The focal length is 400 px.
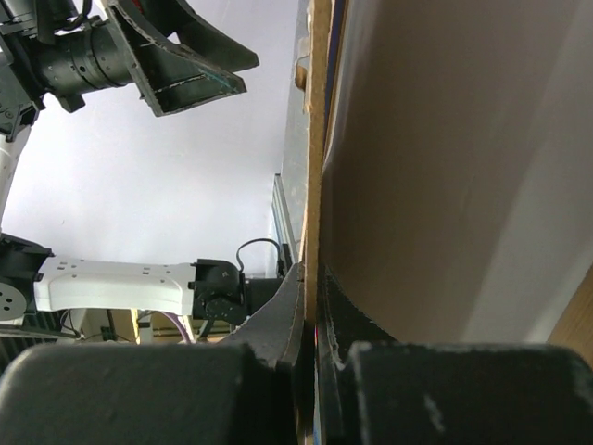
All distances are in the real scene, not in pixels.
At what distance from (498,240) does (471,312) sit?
3.7 cm

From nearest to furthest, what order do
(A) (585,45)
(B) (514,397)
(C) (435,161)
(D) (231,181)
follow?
(B) (514,397) < (A) (585,45) < (C) (435,161) < (D) (231,181)

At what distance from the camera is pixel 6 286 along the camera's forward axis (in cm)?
48.4

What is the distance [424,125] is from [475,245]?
74 millimetres

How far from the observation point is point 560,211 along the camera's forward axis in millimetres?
123

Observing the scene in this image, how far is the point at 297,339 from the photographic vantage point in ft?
0.26

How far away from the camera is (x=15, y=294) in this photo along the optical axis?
492 mm

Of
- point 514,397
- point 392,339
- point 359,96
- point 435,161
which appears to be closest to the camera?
point 514,397

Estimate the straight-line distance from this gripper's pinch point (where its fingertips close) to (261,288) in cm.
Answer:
45.9

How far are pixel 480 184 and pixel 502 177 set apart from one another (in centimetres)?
1.4

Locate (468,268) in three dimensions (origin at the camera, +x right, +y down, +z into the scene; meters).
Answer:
(0.075, 0.020, 0.170)

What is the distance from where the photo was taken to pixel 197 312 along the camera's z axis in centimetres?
57.0

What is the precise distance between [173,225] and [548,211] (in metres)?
0.84

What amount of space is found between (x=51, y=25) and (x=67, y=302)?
331mm

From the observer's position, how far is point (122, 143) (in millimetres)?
770

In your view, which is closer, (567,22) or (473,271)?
(567,22)

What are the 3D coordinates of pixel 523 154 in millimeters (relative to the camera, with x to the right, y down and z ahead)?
(82, -25, 140)

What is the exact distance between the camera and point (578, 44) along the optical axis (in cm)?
11.9

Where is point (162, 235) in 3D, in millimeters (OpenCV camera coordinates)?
(-295, 28, 899)

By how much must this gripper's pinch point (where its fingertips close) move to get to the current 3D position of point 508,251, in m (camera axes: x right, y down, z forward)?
(0.073, -0.007, -0.004)

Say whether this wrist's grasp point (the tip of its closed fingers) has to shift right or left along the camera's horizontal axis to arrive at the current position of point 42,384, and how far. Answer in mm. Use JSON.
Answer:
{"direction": "left", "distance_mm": 27}

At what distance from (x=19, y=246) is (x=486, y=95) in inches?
22.98

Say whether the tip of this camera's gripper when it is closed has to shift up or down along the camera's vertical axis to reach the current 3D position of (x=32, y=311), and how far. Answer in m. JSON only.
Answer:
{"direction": "down", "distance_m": 0.096}

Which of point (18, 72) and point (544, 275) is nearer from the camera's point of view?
point (544, 275)

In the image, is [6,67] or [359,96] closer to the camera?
[359,96]

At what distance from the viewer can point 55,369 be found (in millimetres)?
33

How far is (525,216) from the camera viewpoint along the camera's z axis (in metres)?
0.14
